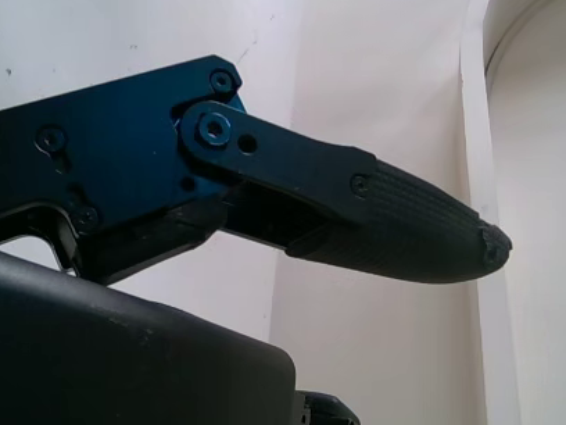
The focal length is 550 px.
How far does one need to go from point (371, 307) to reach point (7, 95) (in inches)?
20.10

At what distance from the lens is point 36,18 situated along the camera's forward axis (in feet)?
0.960

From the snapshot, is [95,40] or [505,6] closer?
[95,40]

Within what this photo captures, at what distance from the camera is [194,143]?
8.5cm

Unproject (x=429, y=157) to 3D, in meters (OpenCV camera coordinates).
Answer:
(0.201, -0.075, 0.767)

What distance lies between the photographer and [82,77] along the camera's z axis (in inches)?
13.03

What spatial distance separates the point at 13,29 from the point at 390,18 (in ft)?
2.320

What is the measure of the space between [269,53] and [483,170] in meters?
0.290

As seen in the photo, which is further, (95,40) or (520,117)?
(520,117)

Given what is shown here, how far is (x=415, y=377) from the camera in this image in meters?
0.633

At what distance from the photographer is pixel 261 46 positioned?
0.641m

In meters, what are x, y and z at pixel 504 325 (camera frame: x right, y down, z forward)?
(0.221, 0.114, 0.558)

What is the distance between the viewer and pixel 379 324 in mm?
669

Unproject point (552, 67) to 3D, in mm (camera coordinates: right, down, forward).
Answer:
(376, -203, 785)

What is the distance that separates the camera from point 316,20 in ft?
2.990

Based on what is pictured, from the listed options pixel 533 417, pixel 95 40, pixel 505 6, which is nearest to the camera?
pixel 95 40

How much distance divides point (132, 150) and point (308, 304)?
0.638 m

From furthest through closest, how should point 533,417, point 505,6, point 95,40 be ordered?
1. point 505,6
2. point 533,417
3. point 95,40

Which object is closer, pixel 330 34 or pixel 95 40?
pixel 95 40

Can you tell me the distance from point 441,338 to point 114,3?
49.7 cm

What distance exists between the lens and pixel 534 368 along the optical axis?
61.8 centimetres

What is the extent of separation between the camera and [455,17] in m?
0.846

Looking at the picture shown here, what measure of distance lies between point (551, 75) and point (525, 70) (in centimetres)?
3.6
